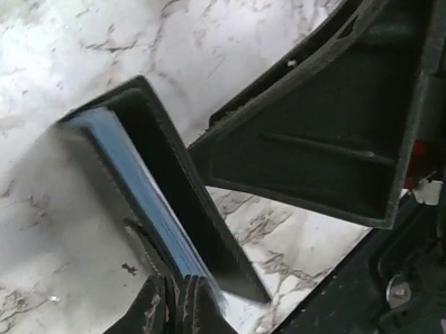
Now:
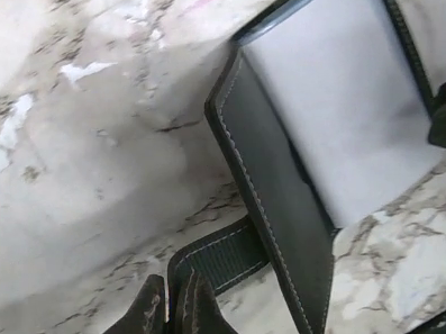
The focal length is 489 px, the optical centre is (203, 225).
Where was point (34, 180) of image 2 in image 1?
out of view
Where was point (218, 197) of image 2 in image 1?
[4, 309]
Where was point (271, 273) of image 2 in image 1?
out of view
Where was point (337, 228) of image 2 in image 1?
hidden
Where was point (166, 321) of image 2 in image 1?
on the gripper
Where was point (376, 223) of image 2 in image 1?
hidden
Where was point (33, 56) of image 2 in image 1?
out of view
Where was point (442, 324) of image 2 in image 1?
out of view
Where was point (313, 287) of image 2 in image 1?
out of view
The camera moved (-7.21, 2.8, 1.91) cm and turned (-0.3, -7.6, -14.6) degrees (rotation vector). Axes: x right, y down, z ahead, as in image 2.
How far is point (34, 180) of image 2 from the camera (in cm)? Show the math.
Same point in image 1: out of view, so can't triangulate
Estimated depth: about 17.2 cm
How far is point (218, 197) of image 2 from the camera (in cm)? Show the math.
Same point in image 1: (4, 309)
Lens distortion: small
Without the rotation = (4, 309) rotated by (0.3, 7.6, 14.6) degrees = (62, 260)
Disparity in x = 62 - 218 = -156 px
Pixels from centre = 62 - 203 = -141 px
Depth = (focal length * move right - pixels from centre * move ahead) / disparity = (489 * (-7.21) - (-141) * 1.91) / (-156) = (-3525.69 - (-269.31)) / (-156) = -3256.38 / (-156) = 20.9 cm
